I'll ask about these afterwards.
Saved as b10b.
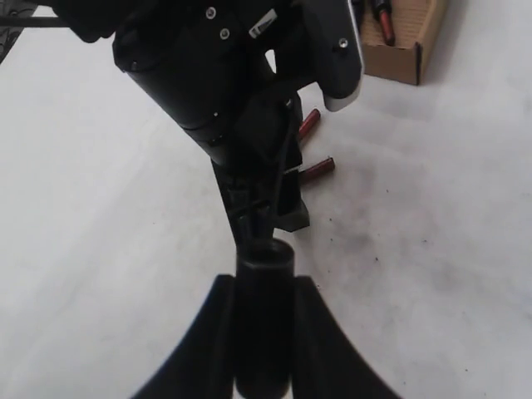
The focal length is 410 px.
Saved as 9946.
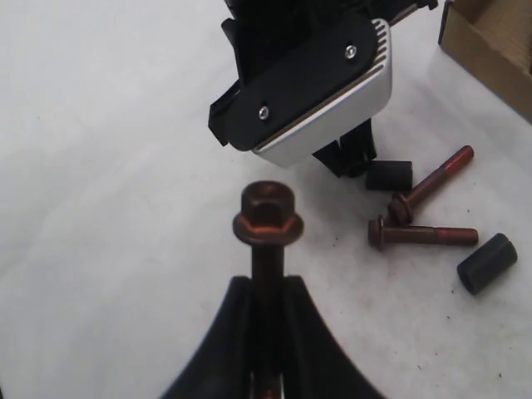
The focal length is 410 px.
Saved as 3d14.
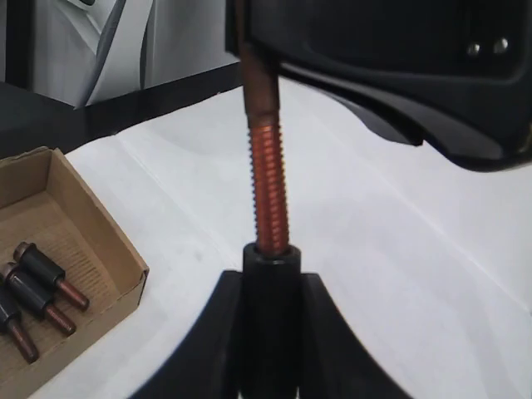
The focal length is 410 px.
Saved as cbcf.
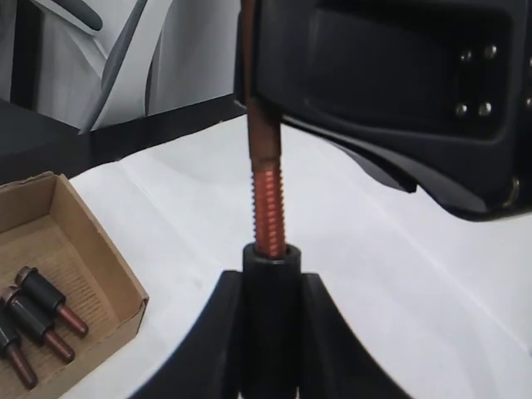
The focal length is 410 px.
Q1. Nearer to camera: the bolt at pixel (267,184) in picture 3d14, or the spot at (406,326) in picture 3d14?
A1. the bolt at pixel (267,184) in picture 3d14

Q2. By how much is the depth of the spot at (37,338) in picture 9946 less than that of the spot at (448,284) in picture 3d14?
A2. 207 mm

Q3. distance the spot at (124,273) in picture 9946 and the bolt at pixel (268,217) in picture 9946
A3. 237 mm

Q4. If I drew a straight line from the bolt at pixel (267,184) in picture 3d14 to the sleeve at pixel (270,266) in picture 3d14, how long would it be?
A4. 20 mm

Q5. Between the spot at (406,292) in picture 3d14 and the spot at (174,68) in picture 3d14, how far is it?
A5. 527 mm

